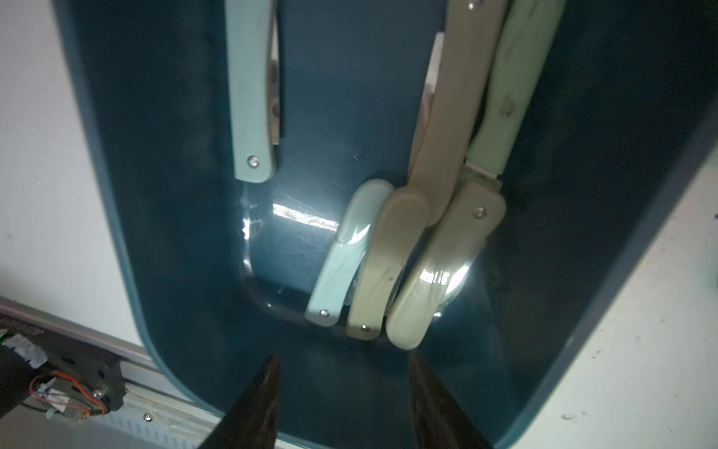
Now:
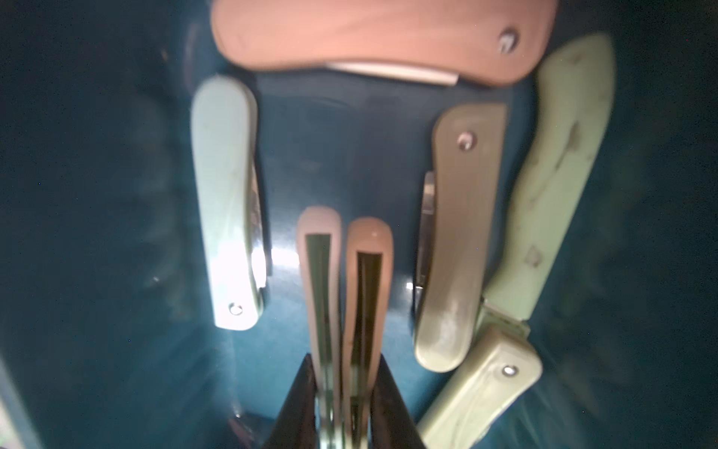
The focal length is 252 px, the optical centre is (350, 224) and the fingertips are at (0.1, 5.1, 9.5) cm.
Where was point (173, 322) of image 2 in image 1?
[199, 170]
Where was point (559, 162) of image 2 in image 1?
[532, 9]
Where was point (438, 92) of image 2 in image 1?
out of view
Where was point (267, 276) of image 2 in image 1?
[281, 137]
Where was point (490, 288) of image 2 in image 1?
[472, 145]
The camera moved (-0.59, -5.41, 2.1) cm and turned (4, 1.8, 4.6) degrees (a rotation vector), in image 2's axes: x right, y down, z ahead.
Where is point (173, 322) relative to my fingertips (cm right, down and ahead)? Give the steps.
In image 1: (199, 170)
Lens distortion: small
With the camera's turn undone = (199, 170) rotated by (-4, -1.8, -4.6) degrees = (187, 200)
Shift in y = 200 - 322 = -122 px
Pixels from centre = 200 - 224 = -24 px
Depth = (focal length · move down - pixels from centre · move ahead) / shift = (252 · (-5.41) - (-24) · 2.1) / (-122) = (-1363.32 - (-50.4)) / (-122) = -1312.92 / (-122) = 10.8 cm
Right of the camera ≈ -7.6 cm
Down from the camera ≈ 3.9 cm
Offset = (right, down, depth) - fingertips = (-7.6, 3.9, 10.8) - (0.1, 5.1, 9.5) = (-7.7, -1.2, 1.3) cm
Between the fingers? no
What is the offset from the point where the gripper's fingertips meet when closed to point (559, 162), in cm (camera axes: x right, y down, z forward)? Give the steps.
In image 1: (532, 9)
Lens distortion: small, but non-square pixels can throw off triangulation
Depth by eye ≈ 7.9 cm
Right of the camera ≈ 6.6 cm
Down from the camera ≈ -1.8 cm
Offset = (right, down, depth) - fingertips = (6.6, -1.8, 7.9) - (0.1, 5.1, 9.5) = (6.5, -6.9, -1.6) cm
Between the fingers? no
